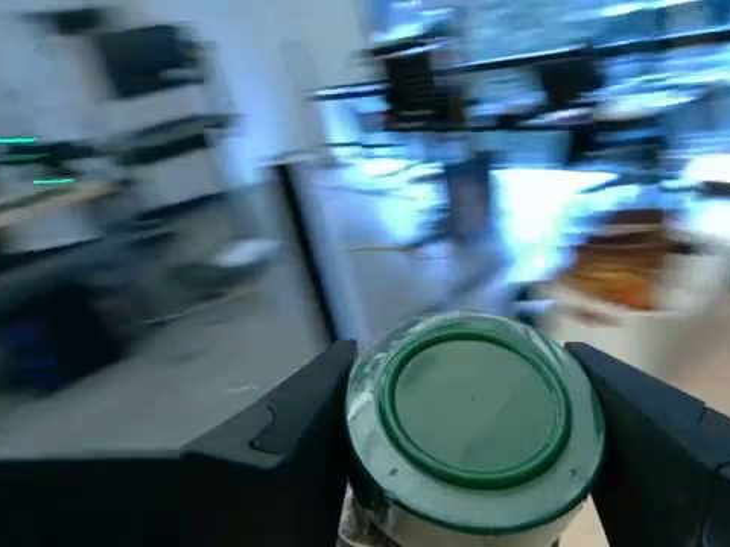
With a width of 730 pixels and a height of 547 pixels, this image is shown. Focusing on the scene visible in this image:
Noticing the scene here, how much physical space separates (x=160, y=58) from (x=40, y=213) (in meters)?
1.556

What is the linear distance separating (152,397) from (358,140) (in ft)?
9.964

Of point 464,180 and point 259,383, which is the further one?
point 464,180

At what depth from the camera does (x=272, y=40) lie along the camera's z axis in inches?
160.45

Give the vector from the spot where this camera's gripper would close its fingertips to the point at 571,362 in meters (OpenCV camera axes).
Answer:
(0.019, -0.004, -0.021)

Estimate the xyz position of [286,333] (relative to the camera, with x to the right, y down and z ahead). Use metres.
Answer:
(-0.384, 0.300, 2.492)

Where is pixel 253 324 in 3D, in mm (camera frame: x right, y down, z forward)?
(-584, 270, 2656)

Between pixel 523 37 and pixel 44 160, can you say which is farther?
pixel 523 37

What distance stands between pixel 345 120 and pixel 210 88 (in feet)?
3.967

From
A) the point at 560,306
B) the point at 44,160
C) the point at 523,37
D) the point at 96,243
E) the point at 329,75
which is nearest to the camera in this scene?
the point at 560,306

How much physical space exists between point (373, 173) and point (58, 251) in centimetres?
268.7

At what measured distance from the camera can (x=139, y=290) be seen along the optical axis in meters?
3.003

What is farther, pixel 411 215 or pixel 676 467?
pixel 411 215

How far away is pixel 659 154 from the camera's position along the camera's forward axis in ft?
7.341

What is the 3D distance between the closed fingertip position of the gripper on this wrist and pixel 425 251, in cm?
304.9

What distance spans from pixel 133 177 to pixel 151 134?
13.51 inches

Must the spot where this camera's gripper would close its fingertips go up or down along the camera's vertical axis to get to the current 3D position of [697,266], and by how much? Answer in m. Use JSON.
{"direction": "up", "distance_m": 0.028}

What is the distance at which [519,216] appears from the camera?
3258 mm

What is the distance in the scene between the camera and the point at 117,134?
3.394m

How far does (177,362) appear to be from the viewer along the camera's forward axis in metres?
2.479

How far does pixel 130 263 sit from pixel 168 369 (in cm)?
89.3

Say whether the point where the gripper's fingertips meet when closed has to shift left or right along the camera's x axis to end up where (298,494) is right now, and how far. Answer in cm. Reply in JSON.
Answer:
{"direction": "left", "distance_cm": 2.8}

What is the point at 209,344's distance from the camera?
2.569m

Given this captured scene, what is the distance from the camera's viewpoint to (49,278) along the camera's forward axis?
8.025ft

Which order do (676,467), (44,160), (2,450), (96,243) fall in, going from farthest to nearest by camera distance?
(44,160), (96,243), (2,450), (676,467)

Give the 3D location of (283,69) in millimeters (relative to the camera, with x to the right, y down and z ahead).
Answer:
(-667, -1700, 4162)

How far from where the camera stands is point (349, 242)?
3552 millimetres
